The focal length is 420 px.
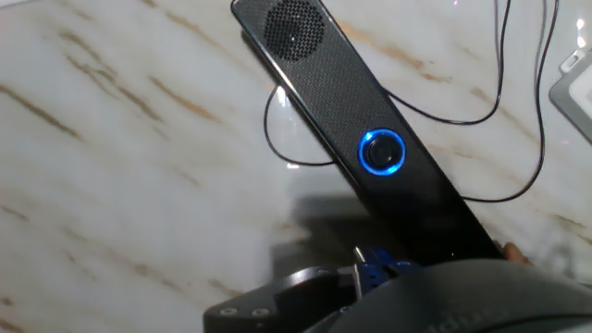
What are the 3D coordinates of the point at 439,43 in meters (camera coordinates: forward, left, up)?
(0.371, -0.122, 0.110)

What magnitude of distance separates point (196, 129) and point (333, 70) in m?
0.141

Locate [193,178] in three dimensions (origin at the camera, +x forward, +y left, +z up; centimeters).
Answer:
(38.3, 9.9, -0.9)

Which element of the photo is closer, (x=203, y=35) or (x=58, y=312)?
(x=203, y=35)

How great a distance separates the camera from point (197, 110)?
378 millimetres

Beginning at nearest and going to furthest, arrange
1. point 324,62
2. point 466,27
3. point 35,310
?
point 324,62 → point 466,27 → point 35,310

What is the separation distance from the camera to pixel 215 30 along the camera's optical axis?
0.371 m

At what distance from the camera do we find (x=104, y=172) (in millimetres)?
383

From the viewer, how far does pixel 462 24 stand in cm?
37.0

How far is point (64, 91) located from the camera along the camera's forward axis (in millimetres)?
376

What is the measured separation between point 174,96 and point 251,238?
0.480 feet

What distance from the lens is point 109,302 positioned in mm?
395

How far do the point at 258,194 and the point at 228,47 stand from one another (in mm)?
134

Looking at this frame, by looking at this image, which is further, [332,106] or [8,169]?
[8,169]

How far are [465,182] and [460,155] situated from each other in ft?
0.083

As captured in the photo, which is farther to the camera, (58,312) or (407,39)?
(58,312)

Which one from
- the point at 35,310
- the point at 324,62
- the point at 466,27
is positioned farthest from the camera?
the point at 35,310

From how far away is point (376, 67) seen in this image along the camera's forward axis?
37.3 centimetres

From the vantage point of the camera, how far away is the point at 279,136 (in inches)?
14.94

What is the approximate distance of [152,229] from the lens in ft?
1.272

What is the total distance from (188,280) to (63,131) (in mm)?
177

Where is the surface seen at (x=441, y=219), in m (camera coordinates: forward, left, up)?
(0.329, -0.110, -0.040)

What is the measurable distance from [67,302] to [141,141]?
0.168m
